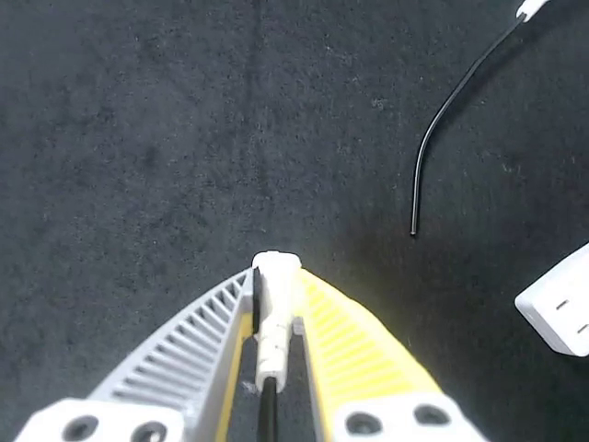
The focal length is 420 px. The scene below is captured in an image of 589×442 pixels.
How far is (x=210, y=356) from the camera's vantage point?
92mm

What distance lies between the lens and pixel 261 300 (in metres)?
0.130

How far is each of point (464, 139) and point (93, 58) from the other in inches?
8.40

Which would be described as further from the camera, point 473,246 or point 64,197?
point 64,197

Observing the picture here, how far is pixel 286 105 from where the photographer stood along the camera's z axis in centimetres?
22.7

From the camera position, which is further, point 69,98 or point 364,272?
point 69,98

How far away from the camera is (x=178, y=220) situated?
0.715 feet

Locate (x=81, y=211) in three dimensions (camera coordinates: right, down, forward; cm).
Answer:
(-10.9, -0.3, 22.5)

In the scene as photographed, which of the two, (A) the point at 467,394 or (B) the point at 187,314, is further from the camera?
(A) the point at 467,394

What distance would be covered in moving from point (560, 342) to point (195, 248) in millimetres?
169

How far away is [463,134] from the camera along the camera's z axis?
0.213 m

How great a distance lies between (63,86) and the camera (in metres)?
0.245

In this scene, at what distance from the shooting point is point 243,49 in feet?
0.782

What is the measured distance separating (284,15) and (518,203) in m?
0.161

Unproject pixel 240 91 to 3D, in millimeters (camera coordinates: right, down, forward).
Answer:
(-24, -69, 232)

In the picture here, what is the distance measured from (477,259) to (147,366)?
6.43 inches

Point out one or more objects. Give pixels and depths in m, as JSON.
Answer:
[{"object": "black mat", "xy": [138, 138], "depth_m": 0.232}, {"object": "white plug", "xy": [276, 314], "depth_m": 0.127}]

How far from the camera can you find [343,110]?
0.730 feet
